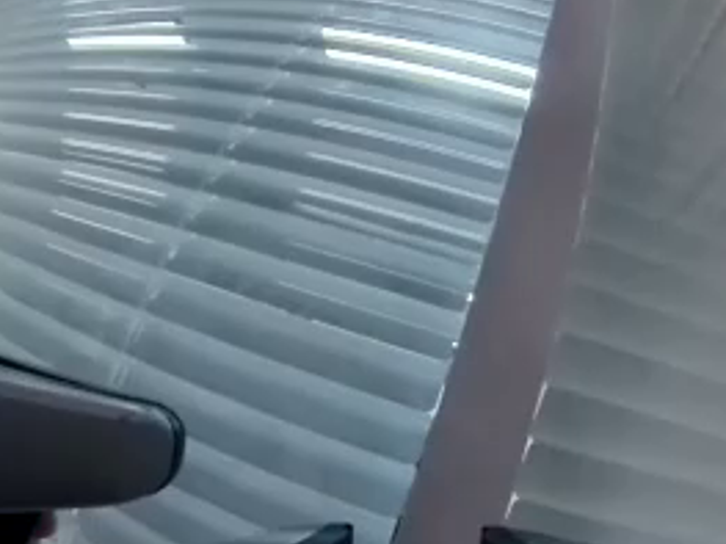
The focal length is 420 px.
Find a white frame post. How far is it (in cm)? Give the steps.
Pixel: (501, 247)
Opposite edges: (447, 374), (537, 401)
Size in the image = √((537 − 447)² + (401 − 374)²) = 94 px
Real size ≈ 3.5 cm
Depth = focal length × real size ÷ size in the image = 420 × 3.5 ÷ 94 = 15.6 cm
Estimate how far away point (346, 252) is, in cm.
19.2
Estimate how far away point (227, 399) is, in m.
0.176
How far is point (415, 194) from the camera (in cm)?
19.8
